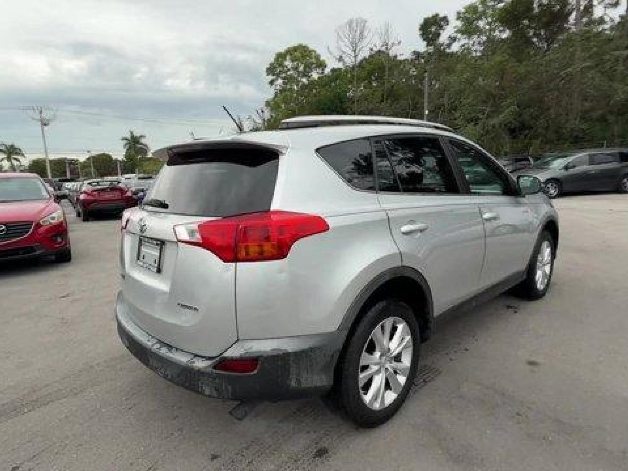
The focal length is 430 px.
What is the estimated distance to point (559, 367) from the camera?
3.28 meters

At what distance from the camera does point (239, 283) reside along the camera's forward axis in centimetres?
202

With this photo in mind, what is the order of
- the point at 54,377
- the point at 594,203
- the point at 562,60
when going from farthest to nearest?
the point at 562,60 → the point at 594,203 → the point at 54,377

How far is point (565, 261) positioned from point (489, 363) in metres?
3.75

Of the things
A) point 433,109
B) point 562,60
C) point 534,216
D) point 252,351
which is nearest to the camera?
point 252,351

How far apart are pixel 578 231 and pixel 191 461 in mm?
8695

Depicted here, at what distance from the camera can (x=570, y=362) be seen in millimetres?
3366

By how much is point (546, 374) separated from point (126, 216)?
10.4ft

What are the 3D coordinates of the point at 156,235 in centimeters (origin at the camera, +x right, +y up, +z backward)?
(-86, 0, -233)

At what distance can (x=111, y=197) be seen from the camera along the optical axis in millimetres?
13662

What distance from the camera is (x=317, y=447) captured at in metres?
2.41

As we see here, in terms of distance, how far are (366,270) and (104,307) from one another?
365 centimetres

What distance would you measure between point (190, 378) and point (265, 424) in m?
0.70

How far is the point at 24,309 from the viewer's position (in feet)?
15.6

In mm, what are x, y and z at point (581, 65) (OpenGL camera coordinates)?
(13035, 8314, -21994)

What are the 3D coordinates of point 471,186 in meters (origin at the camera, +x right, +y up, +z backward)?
(1.22, 0.39, -3.46)

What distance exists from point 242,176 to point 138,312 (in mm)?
1064

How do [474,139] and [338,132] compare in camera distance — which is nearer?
[338,132]

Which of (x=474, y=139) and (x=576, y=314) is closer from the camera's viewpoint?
(x=576, y=314)

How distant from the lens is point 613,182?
52.6 ft

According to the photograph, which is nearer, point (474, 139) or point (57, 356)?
point (57, 356)

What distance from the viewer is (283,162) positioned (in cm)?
223

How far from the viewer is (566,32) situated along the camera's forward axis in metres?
29.5
